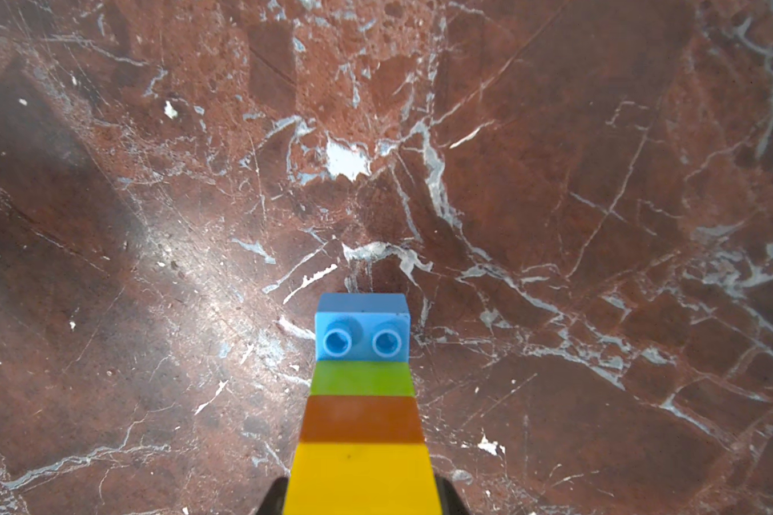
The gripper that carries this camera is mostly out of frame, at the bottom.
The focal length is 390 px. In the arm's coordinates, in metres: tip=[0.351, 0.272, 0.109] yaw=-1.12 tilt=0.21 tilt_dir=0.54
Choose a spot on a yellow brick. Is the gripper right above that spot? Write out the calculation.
Yellow brick: at (361, 503)
Where the gripper would land: (360, 494)
Offset right in the image ≈ 0.000 m
Offset up in the image ≈ 0.011 m (as if seen from straight overhead; perspective puts the point's pixel below the landing spot)
Image right, in the arm's axes = (cos(yaw), sin(yaw)) = (cos(-1.12), sin(-1.12)) = (0.436, -0.900)
Image up, in the arm's axes = (-sin(yaw), cos(yaw)) = (0.900, 0.436)
Move = offset right × image right + offset up × image up = 0.000 × (0.436, -0.900) + 0.011 × (0.900, 0.436) = (0.010, 0.005) m
Goal = tip + move = (0.351, 0.272) + (0.010, 0.005) = (0.361, 0.277) m
Distance to move = √(0.010² + 0.005²) = 0.011 m
Lined up (within 0.02 m)? 0.011 < 0.02, so yes
